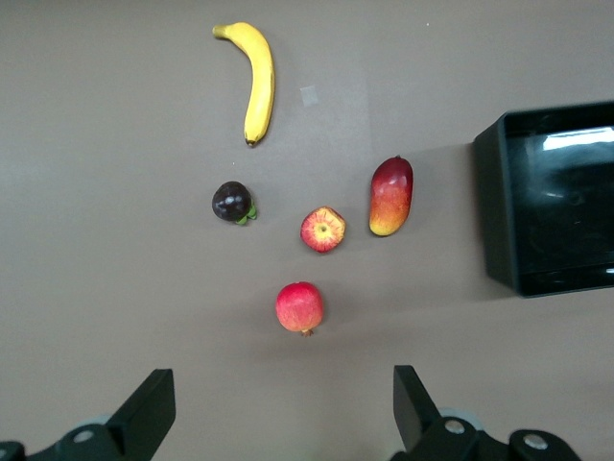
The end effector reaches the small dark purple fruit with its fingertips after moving 10.6 centimeters left, 7.3 centimeters up and 40.8 centimeters forward.
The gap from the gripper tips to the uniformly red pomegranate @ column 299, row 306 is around 40.5 centimeters.
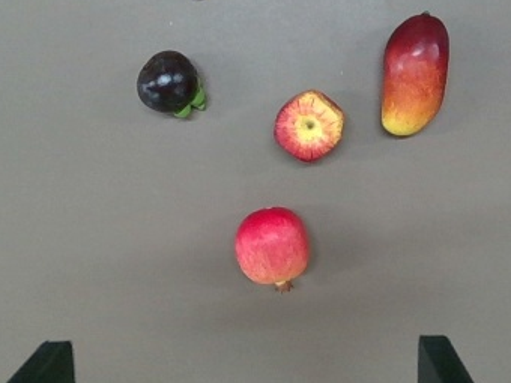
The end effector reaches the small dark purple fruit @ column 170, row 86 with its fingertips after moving 10.4 centimeters left, 7.0 centimeters up and 41.3 centimeters forward.
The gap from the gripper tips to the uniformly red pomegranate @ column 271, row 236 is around 41.0 centimeters.
